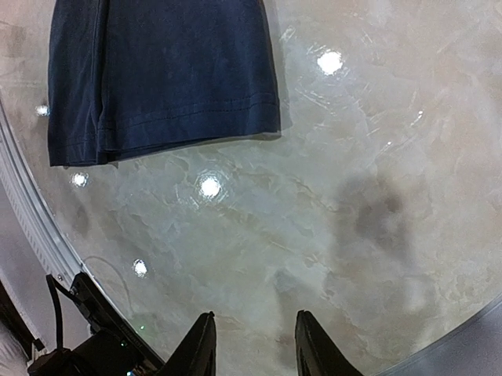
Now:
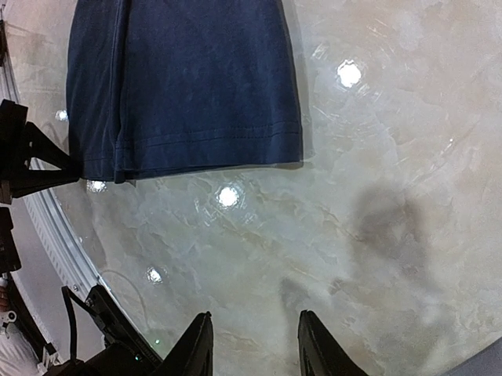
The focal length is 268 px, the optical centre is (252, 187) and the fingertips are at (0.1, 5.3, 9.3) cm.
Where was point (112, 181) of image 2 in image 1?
[94, 163]
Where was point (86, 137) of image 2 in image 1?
[68, 123]
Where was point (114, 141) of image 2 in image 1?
[96, 122]
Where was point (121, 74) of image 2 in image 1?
[103, 56]
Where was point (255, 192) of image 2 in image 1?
[230, 167]
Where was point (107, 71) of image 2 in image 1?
[89, 56]
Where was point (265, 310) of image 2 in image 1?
[245, 286]
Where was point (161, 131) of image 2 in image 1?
[142, 110]
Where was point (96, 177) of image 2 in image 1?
[79, 161]
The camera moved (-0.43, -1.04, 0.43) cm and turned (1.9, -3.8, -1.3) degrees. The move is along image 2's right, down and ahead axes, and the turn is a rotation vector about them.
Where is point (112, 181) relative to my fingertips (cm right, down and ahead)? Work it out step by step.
In image 1: (94, 163)
Lens distortion: too large to triangulate
Depth by eye ≈ 22.5 cm
Right of the camera ≈ -12.9 cm
Down from the camera ≈ -0.6 cm
From the fingertips = (right, down, depth) − fingertips = (-12.9, -0.6, 22.5) − (0.1, 5.3, 9.3) = (-13.0, -5.9, 13.2) cm
If I closed now, would that point be between the fingertips? no
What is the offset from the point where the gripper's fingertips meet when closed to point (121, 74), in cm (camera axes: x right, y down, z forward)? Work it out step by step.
In image 1: (103, 56)
Lens distortion: too large to triangulate
Depth by eye ≈ 19.7 cm
Right of the camera ≈ -11.2 cm
Down from the camera ≈ -9.7 cm
From the fingertips = (right, down, depth) − fingertips = (-11.2, -9.7, 19.7) − (0.1, 5.3, 9.3) = (-11.3, -15.0, 10.4) cm
If I closed now, would that point be between the fingertips? no
